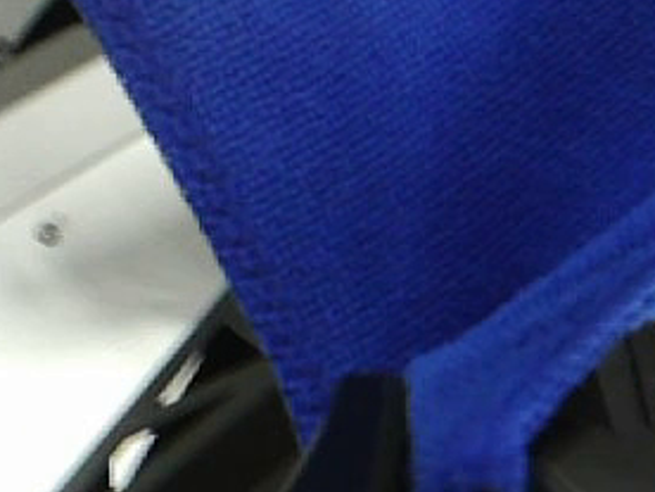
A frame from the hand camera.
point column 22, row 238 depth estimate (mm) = 471
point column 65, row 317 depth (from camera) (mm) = 495
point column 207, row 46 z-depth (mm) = 150
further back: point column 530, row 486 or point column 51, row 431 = point column 51, row 431
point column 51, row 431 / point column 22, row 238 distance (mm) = 95
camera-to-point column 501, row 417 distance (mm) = 104
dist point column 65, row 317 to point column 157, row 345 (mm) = 46
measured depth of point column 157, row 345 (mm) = 522
